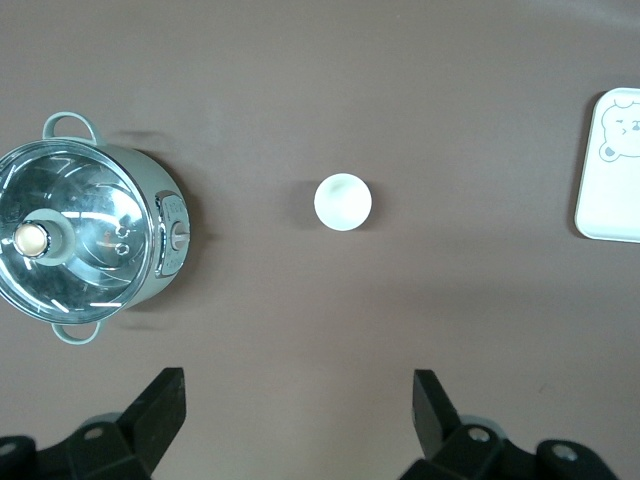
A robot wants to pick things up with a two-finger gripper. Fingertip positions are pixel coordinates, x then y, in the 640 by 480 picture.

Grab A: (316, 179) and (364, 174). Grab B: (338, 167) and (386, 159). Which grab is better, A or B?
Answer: A

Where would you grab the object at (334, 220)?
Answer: [[311, 202], [374, 201]]

